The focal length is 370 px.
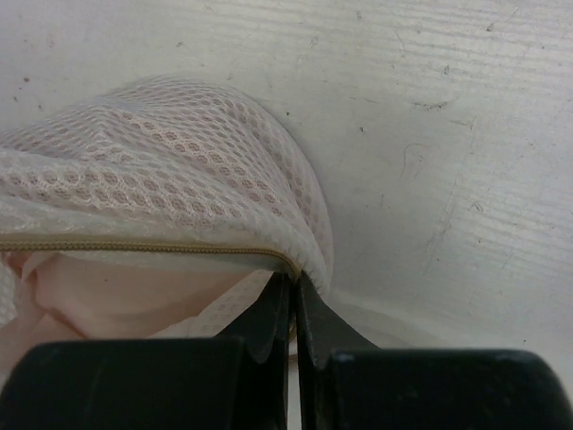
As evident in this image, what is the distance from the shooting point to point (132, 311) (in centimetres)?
19.2

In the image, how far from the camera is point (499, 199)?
0.151m

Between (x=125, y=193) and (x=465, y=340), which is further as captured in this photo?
(x=465, y=340)

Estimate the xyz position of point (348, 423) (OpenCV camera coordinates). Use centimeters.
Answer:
(0.5, 1.7, 3.0)

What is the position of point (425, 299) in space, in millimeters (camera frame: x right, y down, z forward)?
(66, 40, 173)

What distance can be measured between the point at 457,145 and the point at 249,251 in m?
0.095

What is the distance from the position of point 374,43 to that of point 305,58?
2.9 centimetres

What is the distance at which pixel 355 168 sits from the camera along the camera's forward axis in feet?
0.547

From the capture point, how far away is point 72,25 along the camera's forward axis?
19.2 cm

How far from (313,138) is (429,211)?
0.061 metres

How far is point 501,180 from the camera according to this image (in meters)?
0.149

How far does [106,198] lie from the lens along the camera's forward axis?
0.108 meters

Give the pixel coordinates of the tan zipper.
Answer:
(128, 245)

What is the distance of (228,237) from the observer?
0.123m

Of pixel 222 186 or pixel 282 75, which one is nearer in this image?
pixel 222 186

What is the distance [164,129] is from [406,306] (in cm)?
13.3

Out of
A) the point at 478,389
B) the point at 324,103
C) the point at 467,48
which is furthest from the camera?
the point at 324,103

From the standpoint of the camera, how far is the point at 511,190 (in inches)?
5.86
